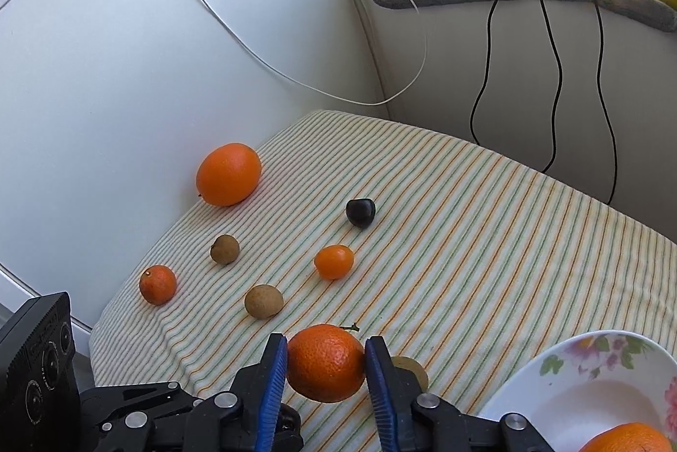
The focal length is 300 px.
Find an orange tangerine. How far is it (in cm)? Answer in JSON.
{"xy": [325, 361], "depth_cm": 11.4}
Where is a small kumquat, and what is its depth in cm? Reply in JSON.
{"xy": [334, 261], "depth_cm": 21.1}
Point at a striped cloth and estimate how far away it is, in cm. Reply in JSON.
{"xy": [490, 252], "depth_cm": 18.7}
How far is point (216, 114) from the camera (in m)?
0.32
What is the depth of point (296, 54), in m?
0.34
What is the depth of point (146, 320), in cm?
26.5
